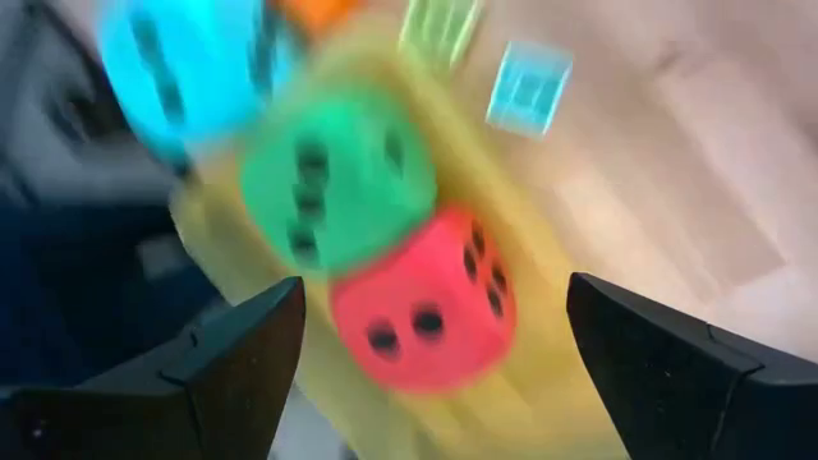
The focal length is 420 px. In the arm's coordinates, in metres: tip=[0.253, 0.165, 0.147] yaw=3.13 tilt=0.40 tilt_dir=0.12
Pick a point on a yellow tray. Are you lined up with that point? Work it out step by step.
Yellow tray: at (527, 414)
Where the gripper would land: (528, 163)
Error right in the image ~ 0.020 m
Error up in the image ~ -0.180 m
Image right, in the arm's axes = (cos(yaw), sin(yaw)) = (cos(3.13), sin(3.13)) = (-1.000, 0.012)
Image up, in the arm's axes = (-sin(yaw), cos(yaw)) = (-0.012, -1.000)
Move = error right * image right + error up * image up = 0.020 * (-1.000, 0.012) + (-0.180) * (-0.012, -1.000) = (-0.018, 0.180) m
New position = tip + move = (0.253, 0.165) + (-0.018, 0.180) = (0.235, 0.345) m
Distance to move = sqrt((-0.018)**2 + 0.180**2) = 0.181 m
Lined up (within 0.02 m)? 0.181 >= 0.02, so no
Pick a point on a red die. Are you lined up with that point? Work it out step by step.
Red die: at (424, 308)
Where the gripper would land: (528, 163)
Error right in the image ~ -0.031 m
Error up in the image ~ -0.054 m
Image right, in the arm's axes = (cos(yaw), sin(yaw)) = (cos(3.13), sin(3.13)) = (-1.000, 0.012)
Image up, in the arm's axes = (-sin(yaw), cos(yaw)) = (-0.012, -1.000)
Move = error right * image right + error up * image up = -0.031 * (-1.000, 0.012) + (-0.054) * (-0.012, -1.000) = (0.032, 0.054) m
New position = tip + move = (0.253, 0.165) + (0.032, 0.054) = (0.285, 0.219) m
Distance to move = sqrt(0.032**2 + 0.054**2) = 0.063 m
Lined up (within 0.02 m)? 0.063 >= 0.02, so no
